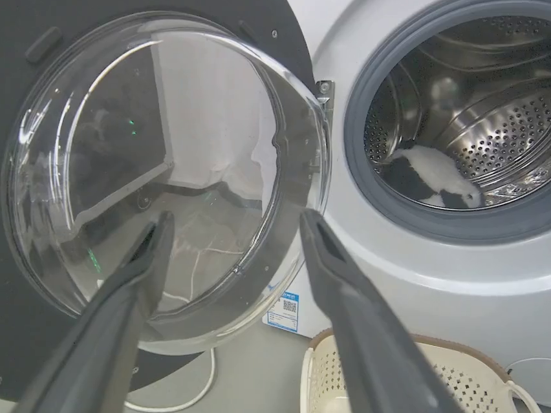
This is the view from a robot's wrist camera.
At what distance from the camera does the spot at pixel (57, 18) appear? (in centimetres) About 18.2 centimetres
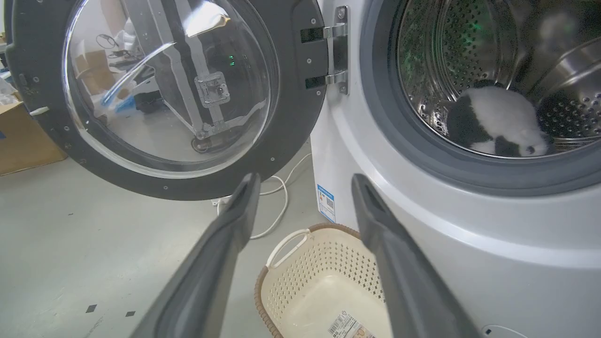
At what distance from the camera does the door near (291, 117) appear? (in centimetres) About 40.9 centimetres
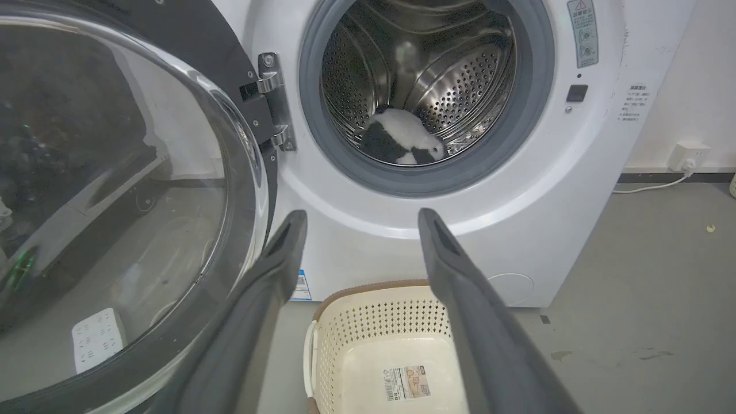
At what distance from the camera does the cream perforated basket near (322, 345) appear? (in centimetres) About 49.2 centimetres
